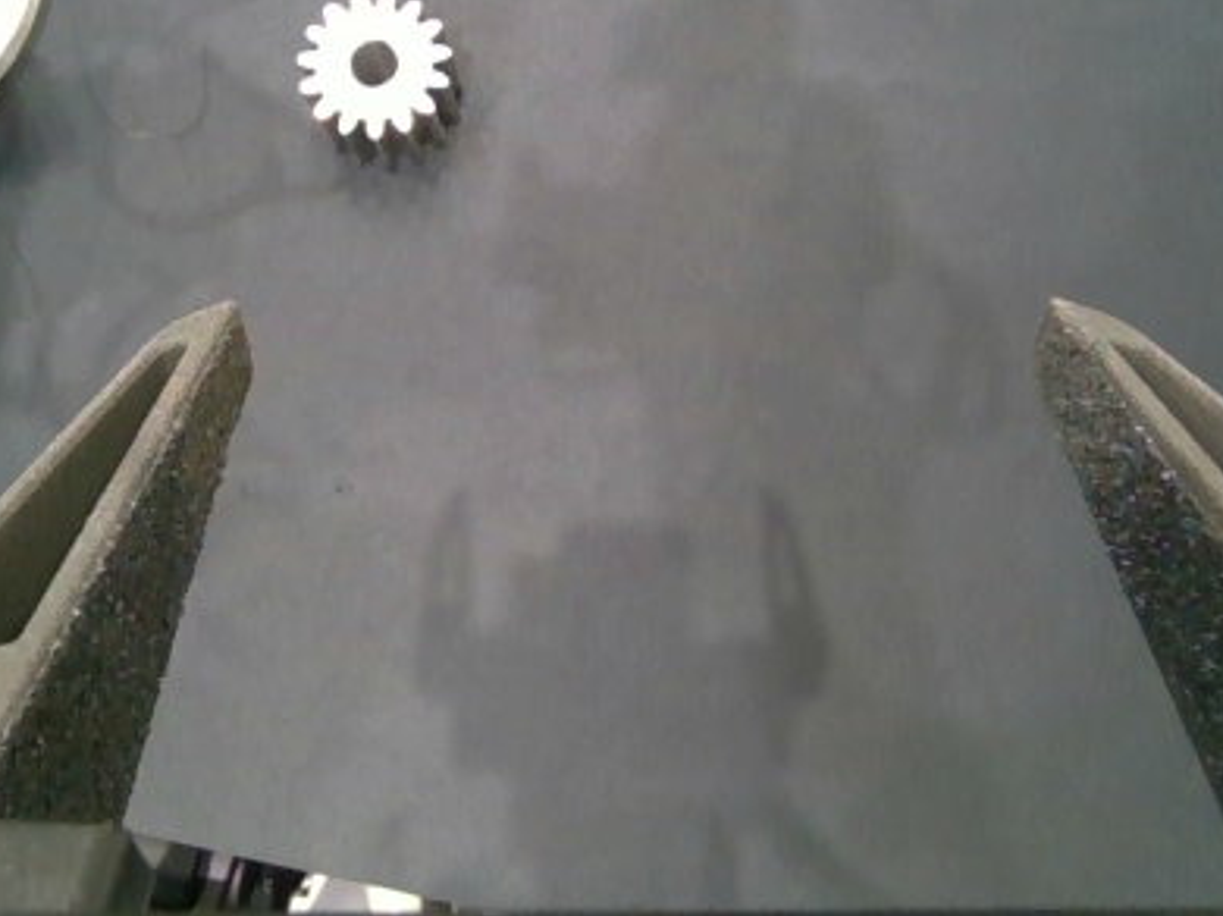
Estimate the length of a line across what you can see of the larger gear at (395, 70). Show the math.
Physical size ≈ 4.6 cm
Endpoints: (315, 111), (444, 46)
Size in the image = √((444 - 315)² + (111 - 46)²) = 144 px
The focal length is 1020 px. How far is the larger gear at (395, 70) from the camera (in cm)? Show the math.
Distance = focal length · physical size / size in the image = 1020 · 4.6 / 144 = 32.6 cm
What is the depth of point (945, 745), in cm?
32.2
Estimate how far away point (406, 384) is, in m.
0.344
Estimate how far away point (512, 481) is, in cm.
33.8
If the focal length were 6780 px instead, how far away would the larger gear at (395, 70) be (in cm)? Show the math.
Distance = focal length · physical size / size in the image = 6780 · 4.6 / 144 = 216.6 cm
